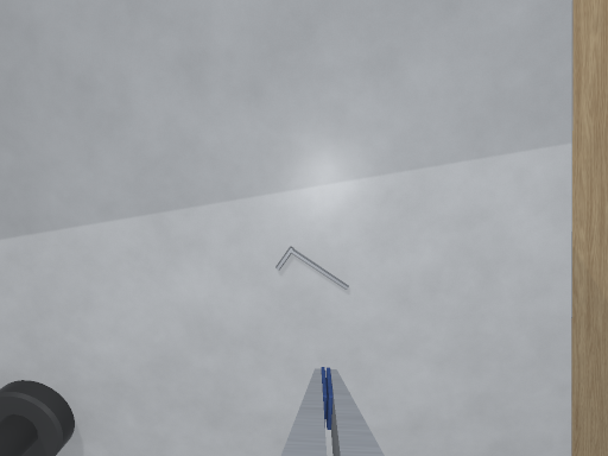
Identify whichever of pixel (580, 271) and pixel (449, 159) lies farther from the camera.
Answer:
pixel (580, 271)
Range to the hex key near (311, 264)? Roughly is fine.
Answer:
roughly 306 millimetres
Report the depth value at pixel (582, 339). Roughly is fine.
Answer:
roughly 1259 millimetres
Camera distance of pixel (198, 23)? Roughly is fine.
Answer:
roughly 268 millimetres
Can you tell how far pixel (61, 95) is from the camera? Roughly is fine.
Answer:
roughly 288 millimetres
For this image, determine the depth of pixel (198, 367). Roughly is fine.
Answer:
roughly 344 millimetres
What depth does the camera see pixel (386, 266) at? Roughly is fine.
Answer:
roughly 306 millimetres
